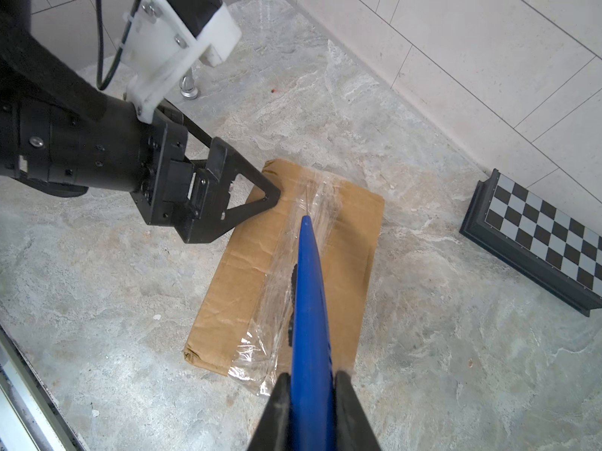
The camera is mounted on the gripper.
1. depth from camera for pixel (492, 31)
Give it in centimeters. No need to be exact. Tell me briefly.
Pixel (492, 31) appears at a camera distance of 41 cm.
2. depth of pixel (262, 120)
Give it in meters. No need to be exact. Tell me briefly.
Pixel (262, 120) has a depth from the camera of 0.48 m.
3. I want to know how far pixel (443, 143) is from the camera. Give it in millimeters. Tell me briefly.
Pixel (443, 143) lies at roughly 516 mm from the camera.
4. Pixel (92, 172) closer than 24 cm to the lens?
Yep
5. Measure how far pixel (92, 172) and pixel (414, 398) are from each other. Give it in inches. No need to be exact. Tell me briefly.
The real-world distance between pixel (92, 172) and pixel (414, 398) is approximately 16 in.
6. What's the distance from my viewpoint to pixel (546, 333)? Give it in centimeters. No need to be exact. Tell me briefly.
From the lens, pixel (546, 333) is about 39 cm away.
